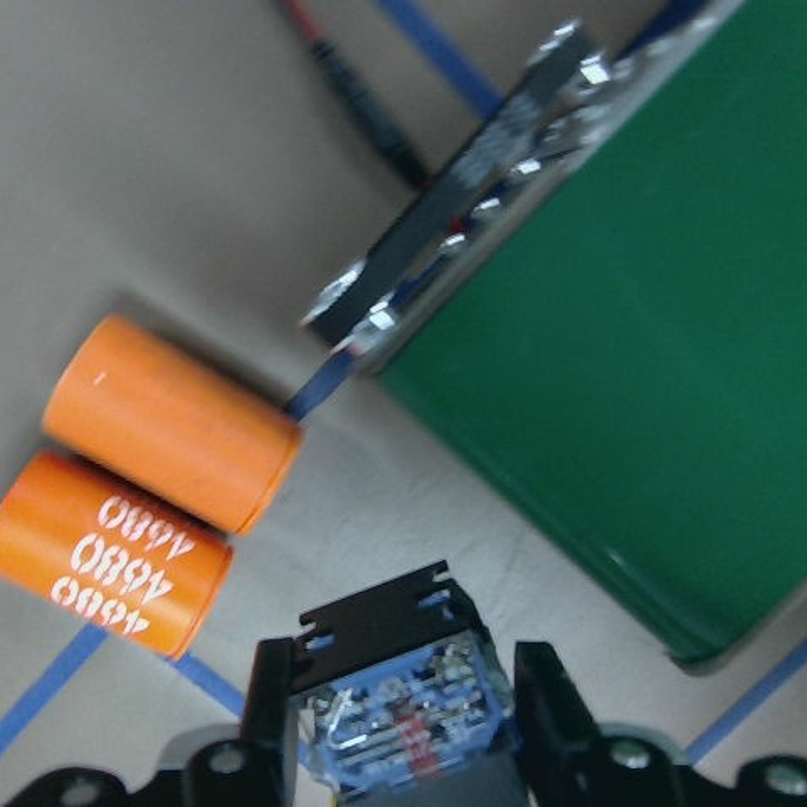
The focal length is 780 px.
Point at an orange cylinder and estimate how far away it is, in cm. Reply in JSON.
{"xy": [93, 545], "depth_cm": 27.6}
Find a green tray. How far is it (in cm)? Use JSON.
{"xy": [653, 370], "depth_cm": 23.3}
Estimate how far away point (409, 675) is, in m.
0.138
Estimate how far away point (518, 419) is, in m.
0.235
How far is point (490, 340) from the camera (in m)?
0.229
